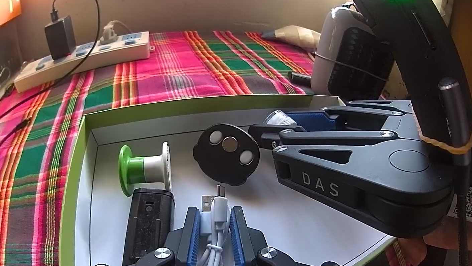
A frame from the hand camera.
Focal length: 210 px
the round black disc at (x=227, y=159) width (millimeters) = 46
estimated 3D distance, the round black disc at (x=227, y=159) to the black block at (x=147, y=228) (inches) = 3
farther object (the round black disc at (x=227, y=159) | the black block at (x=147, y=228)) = round black disc
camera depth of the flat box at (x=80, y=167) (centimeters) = 12
